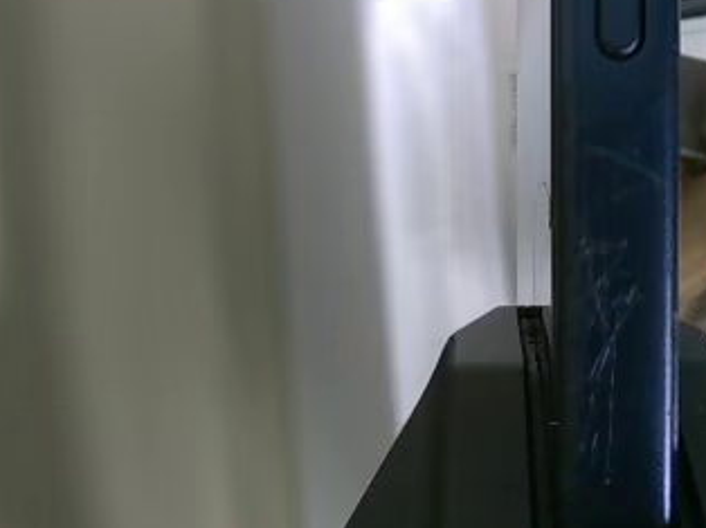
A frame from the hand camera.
line length the phone at pixel x=614, y=165 to pixel x=430, y=23 (m) = 0.20
farther from camera (pixel x=180, y=299 vs the phone at pixel x=614, y=165) = pixel x=180, y=299
depth reading for pixel x=293, y=463 (m) = 0.18
pixel x=430, y=23 z distance from camera (m) = 0.26
lens-to-pixel x=25, y=165 distance (m) = 0.12
closest to lens, pixel x=381, y=156 or pixel x=210, y=297 = pixel x=210, y=297
